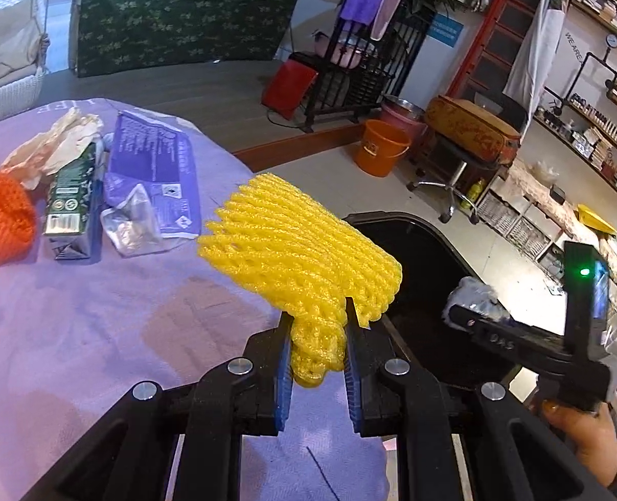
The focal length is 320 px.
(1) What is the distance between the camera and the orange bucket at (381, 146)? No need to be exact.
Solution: About 165 cm.
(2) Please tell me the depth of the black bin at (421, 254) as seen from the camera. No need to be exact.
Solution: About 48 cm.
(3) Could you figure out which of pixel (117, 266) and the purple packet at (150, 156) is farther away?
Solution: The purple packet at (150, 156).
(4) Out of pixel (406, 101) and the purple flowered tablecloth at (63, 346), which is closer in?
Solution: The purple flowered tablecloth at (63, 346).
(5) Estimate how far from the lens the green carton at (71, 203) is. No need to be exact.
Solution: About 22 cm.
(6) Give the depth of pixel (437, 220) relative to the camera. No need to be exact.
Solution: About 165 cm.
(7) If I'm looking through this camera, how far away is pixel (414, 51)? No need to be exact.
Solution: About 189 cm.
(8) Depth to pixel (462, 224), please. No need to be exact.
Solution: About 171 cm.
